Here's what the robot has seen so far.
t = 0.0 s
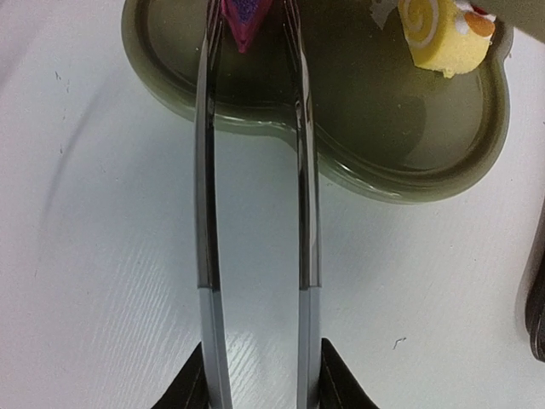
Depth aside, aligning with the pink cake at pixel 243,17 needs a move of 0.9 centimeters left and 11.4 centimeters up.
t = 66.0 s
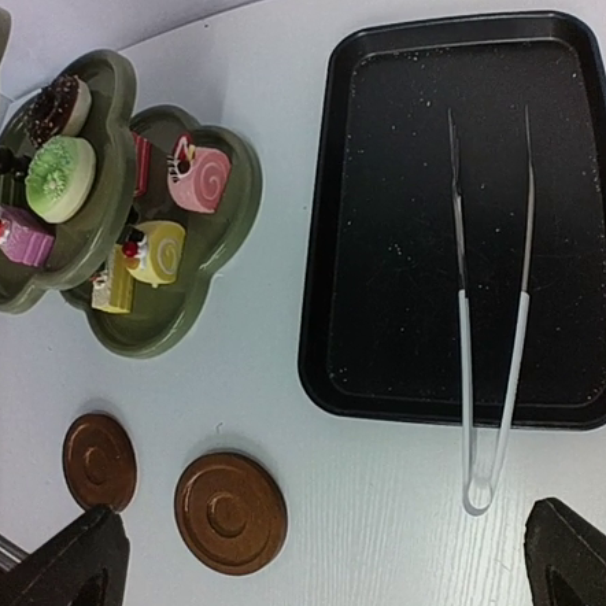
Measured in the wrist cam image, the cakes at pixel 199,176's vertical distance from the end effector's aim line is 0.6 centimeters up.
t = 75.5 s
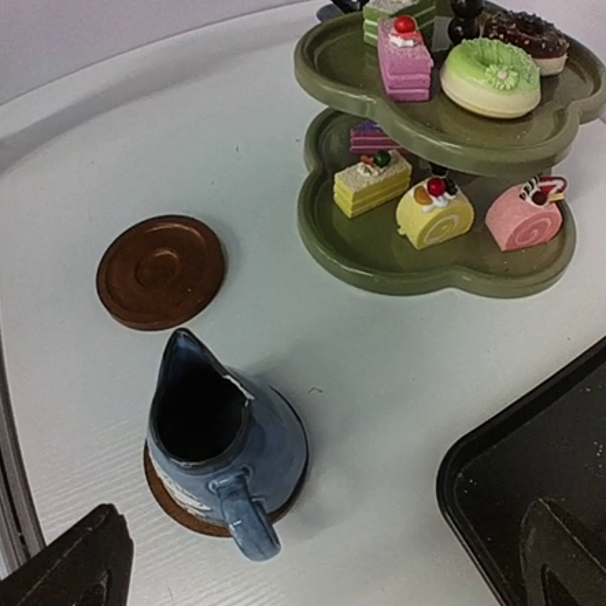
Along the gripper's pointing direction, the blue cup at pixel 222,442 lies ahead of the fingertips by 10.9 centimeters.
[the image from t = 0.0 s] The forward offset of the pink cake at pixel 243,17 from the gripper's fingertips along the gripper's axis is 8.0 centimeters.
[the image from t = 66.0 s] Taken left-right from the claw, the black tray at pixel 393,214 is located 5.5 centimeters right.
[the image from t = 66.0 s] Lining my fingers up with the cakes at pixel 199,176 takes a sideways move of 11.1 centimeters left.
